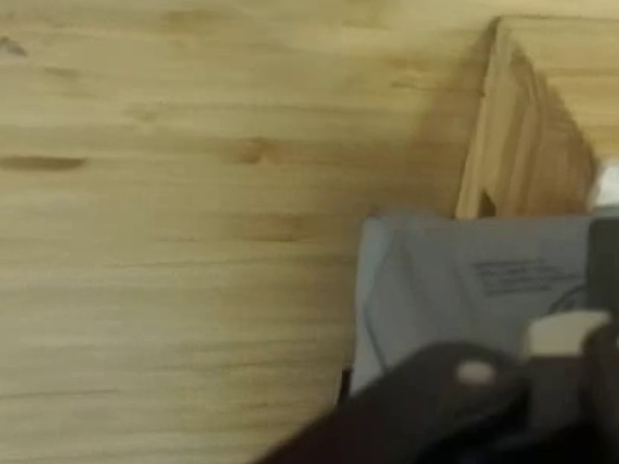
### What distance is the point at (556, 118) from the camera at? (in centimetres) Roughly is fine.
24cm.

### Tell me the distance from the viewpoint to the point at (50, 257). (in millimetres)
297mm.

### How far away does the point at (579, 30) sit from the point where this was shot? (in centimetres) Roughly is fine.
27cm.

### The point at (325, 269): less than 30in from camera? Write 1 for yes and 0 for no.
1

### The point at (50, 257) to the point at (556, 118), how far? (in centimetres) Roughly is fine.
13cm.

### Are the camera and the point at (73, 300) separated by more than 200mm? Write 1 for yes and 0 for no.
1

